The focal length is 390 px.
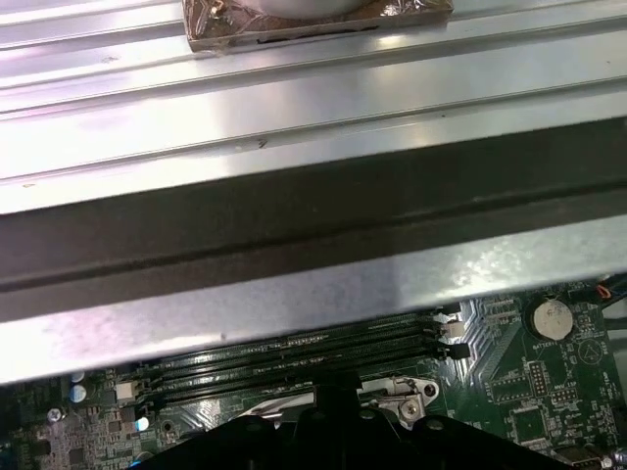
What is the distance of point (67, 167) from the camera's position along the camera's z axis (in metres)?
0.222

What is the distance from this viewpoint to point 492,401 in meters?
0.190

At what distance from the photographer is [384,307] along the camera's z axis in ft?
0.147

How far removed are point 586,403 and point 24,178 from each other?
327 millimetres

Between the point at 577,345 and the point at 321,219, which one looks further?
the point at 577,345

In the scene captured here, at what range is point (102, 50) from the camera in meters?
0.234

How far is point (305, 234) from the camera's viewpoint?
0.044 metres

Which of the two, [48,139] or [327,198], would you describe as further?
[48,139]

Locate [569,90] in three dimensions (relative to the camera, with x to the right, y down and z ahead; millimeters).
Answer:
(161, -94, 240)

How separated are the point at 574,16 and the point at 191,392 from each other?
12.58 inches

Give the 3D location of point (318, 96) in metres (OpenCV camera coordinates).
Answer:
(0.003, -0.087, 0.236)

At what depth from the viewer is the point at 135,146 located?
0.228 meters

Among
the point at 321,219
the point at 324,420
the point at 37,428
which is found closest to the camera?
the point at 321,219

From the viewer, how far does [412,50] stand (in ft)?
0.786

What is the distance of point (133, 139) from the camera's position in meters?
0.228

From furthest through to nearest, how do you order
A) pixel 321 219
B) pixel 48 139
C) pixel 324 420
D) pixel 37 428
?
pixel 48 139, pixel 37 428, pixel 324 420, pixel 321 219

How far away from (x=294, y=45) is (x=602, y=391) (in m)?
0.256

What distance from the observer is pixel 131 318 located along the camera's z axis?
43 mm

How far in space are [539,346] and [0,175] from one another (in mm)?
308

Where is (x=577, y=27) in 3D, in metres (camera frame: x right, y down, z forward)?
(0.170, -0.136, 0.246)

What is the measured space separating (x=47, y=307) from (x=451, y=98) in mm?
245

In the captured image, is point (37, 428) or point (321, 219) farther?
point (37, 428)
